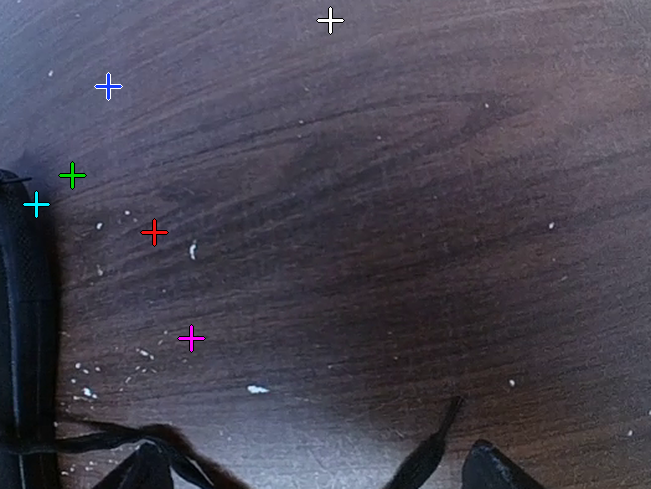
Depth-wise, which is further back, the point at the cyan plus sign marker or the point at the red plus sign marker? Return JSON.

{"estimate": "point at the cyan plus sign marker"}

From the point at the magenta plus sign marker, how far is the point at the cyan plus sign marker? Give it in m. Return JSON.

{"estimate_m": 0.154}

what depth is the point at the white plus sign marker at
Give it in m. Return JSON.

{"estimate_m": 0.187}

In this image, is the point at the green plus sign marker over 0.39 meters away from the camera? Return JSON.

{"estimate": false}

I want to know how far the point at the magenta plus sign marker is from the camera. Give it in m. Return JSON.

{"estimate_m": 0.179}

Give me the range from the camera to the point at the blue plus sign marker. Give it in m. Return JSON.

{"estimate_m": 0.226}

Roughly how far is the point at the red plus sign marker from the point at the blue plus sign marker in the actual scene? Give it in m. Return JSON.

{"estimate_m": 0.111}

